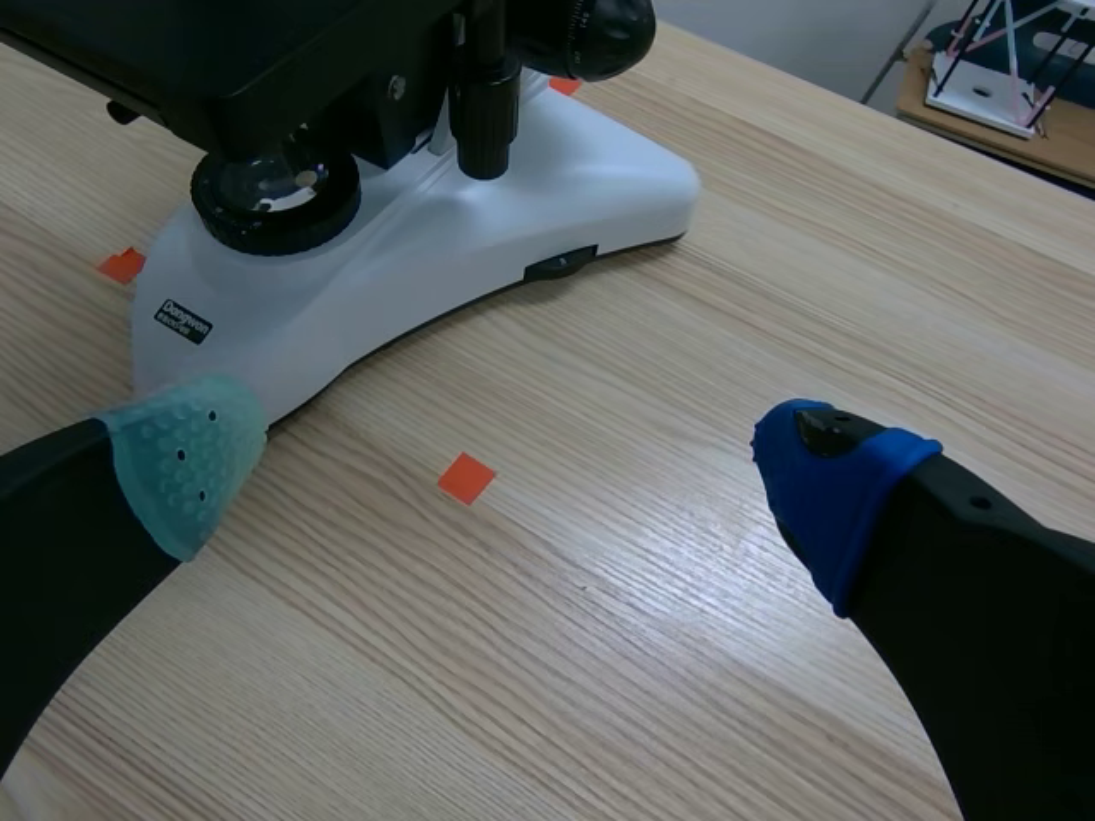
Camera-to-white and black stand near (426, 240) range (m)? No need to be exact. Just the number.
0.29
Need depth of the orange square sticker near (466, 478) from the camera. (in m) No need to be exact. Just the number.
0.30
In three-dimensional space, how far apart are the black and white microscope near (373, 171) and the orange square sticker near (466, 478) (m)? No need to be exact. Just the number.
0.14
